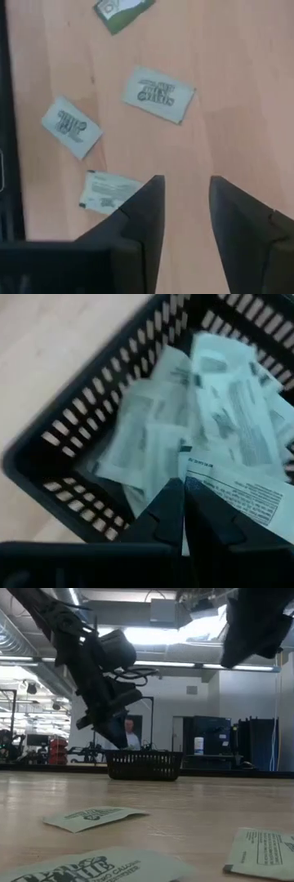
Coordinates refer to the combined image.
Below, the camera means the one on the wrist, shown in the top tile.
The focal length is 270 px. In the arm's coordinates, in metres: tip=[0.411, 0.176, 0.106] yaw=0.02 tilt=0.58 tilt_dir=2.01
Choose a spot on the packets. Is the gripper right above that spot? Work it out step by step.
Packets: at (157, 93)
Where the gripper would land: (211, 191)
Error right in the picture ≈ -0.044 m
Error up in the picture ≈ 0.086 m
Picture right, in the arm's axes = (cos(yaw), sin(yaw)) = (cos(0.02), sin(0.02)) = (1.000, 0.020)
Picture up, in the arm's axes = (-sin(yaw), cos(yaw)) = (-0.020, 1.000)
Move = error right × picture right + error up × picture up = -0.044 × (1.000, 0.020) + 0.086 × (-0.020, 1.000) = (-0.046, 0.085) m
New position = tip + move = (0.411, 0.176) + (-0.046, 0.085) = (0.365, 0.261) m
Length of the move = √((-0.046)² + 0.085²) = 0.097 m
Lined up (within 0.02 m)? 0.097 ≥ 0.02, so no
